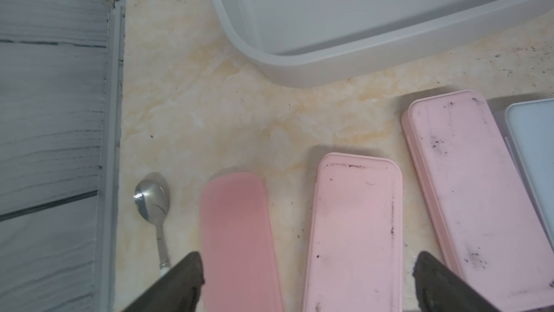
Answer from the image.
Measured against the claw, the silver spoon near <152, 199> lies left.
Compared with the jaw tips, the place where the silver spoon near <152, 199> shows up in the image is higher.
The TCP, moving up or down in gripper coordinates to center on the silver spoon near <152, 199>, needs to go 3.3 inches down.
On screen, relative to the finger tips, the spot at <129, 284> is lower.
